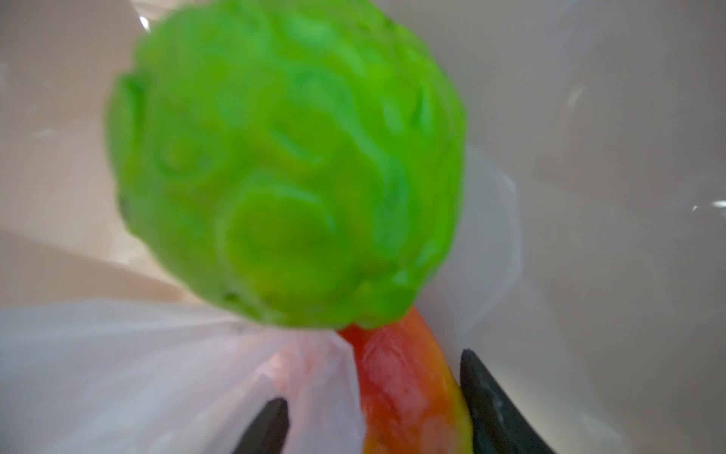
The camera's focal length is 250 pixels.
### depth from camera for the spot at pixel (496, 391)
0.072 meters

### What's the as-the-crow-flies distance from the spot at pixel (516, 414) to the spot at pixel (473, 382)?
0.013 meters

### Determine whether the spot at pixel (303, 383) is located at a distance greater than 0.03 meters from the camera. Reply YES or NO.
YES

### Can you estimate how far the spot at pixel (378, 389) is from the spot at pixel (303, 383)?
0.029 meters

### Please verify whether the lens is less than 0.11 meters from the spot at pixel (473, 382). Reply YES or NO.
YES

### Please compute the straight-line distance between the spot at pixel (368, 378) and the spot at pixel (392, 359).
0.008 meters

